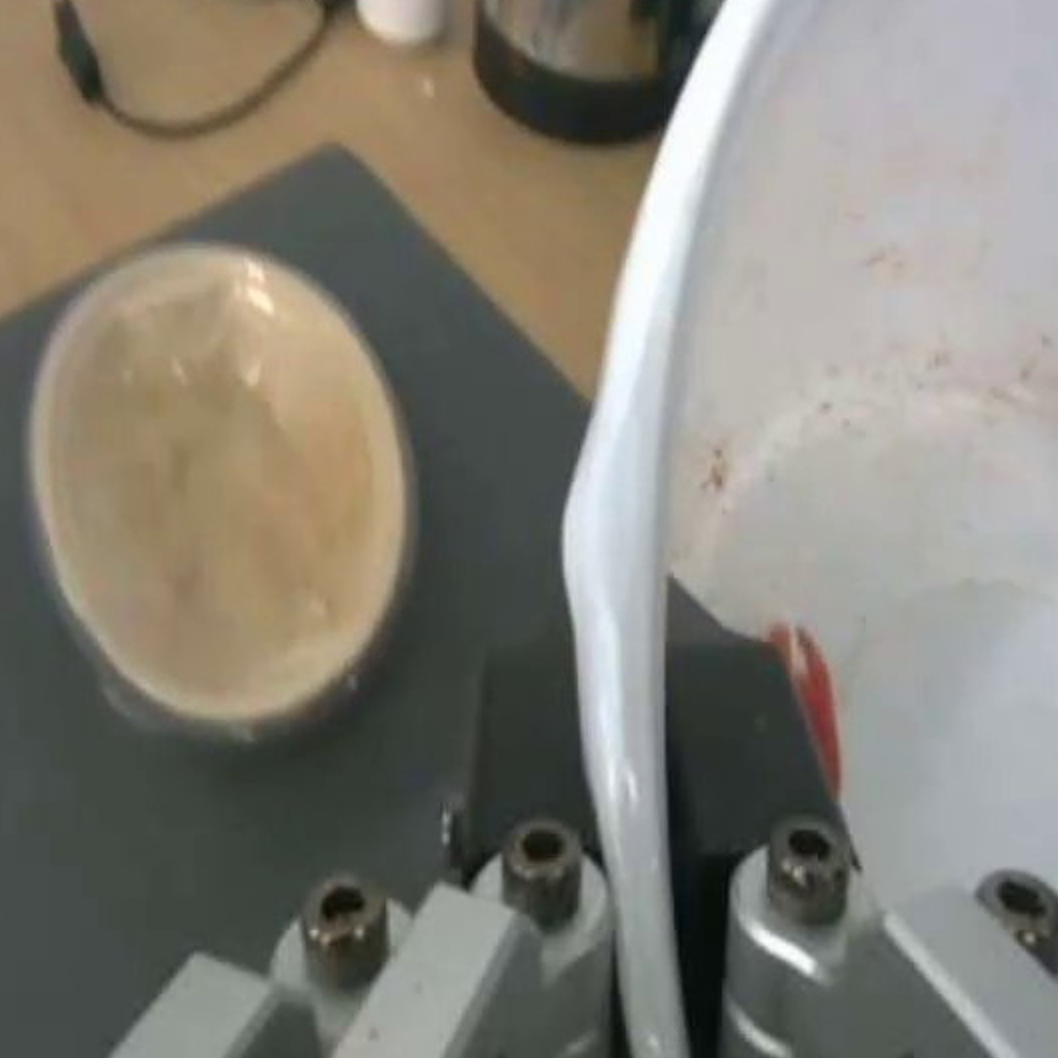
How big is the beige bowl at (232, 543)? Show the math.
Physical size ~ 21.6 cm
Edge pixels: (174, 248), (270, 729)
Size in pixels = sqrt((270 - 174)**2 + (729 - 248)**2) = 490 px
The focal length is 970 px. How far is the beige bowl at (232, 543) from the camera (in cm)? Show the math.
Distance = focal length * physical size / size in pixels = 970 * 21.6 / 490 = 42.8 cm
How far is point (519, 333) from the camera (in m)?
0.576
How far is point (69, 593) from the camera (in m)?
0.374
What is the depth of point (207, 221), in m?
0.589
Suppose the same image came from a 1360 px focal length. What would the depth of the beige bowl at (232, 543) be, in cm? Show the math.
Distance = focal length * physical size / size in pixels = 1360 * 21.6 / 490 = 60.0 cm
